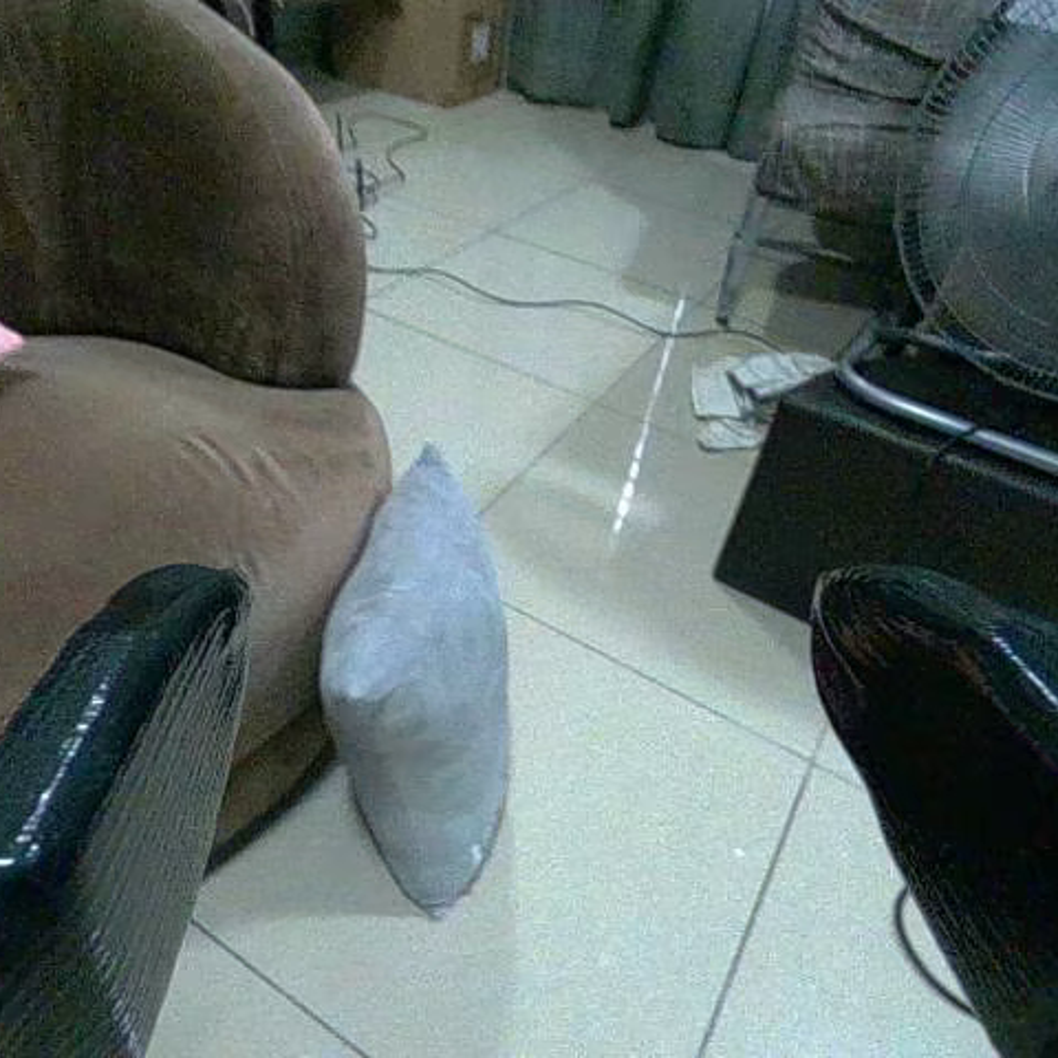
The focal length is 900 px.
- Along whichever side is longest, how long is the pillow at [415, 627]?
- Around 42.0 centimetres long.
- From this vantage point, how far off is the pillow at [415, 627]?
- Its depth is about 69.9 centimetres.
